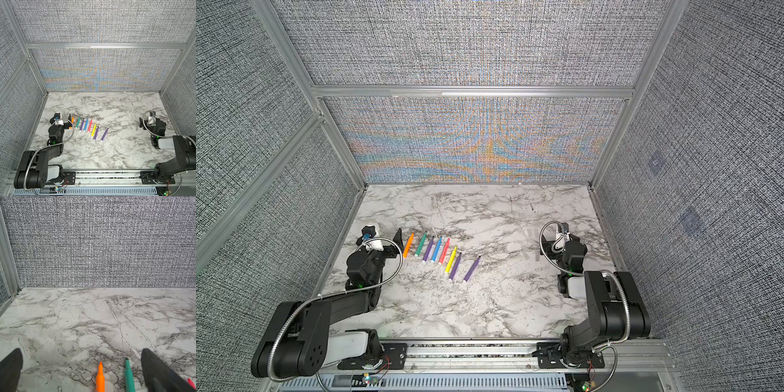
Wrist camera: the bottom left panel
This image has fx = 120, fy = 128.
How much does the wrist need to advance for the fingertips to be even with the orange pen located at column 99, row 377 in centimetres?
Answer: 6.2 centimetres
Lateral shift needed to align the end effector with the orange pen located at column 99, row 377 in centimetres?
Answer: 3.4 centimetres to the right
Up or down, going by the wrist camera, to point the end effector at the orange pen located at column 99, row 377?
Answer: Down
